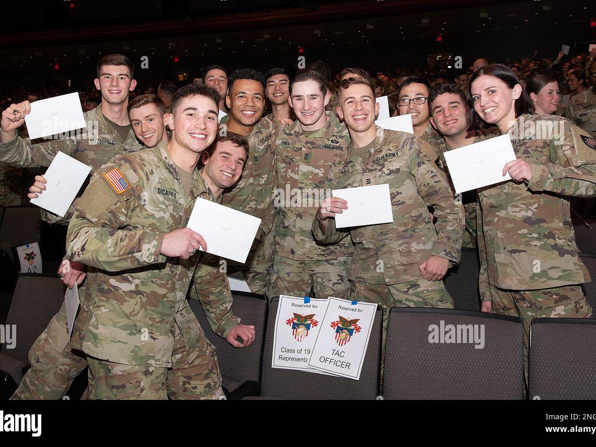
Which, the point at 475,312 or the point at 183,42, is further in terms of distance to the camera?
the point at 183,42

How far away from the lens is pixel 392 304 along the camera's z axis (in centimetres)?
242

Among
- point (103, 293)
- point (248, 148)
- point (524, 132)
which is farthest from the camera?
point (248, 148)

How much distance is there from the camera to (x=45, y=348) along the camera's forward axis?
2.05 m

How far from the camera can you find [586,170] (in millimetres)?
1993

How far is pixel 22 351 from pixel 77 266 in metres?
0.86

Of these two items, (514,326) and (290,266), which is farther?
(290,266)

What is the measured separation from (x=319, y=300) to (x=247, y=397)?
0.51 metres

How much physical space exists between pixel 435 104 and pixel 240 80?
4.04 feet

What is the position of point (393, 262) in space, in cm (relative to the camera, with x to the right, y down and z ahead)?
(47, 19, 234)

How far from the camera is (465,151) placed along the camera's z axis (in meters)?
2.04

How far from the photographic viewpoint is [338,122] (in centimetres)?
287

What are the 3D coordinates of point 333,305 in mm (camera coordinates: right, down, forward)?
(158, 360, 2116)

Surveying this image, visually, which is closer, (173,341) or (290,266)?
(173,341)

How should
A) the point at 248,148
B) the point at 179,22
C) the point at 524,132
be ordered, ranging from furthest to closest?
1. the point at 179,22
2. the point at 248,148
3. the point at 524,132

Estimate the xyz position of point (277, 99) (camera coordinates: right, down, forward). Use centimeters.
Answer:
(-15, -92, 358)

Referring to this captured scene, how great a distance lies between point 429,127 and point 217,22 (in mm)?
11773

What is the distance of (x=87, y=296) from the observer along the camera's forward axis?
1.86m

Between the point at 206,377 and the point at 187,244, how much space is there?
73 cm

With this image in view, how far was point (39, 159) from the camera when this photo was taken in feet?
9.14

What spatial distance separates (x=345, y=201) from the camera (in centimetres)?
233

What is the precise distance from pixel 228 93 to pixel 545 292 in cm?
224

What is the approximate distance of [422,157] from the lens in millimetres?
2389
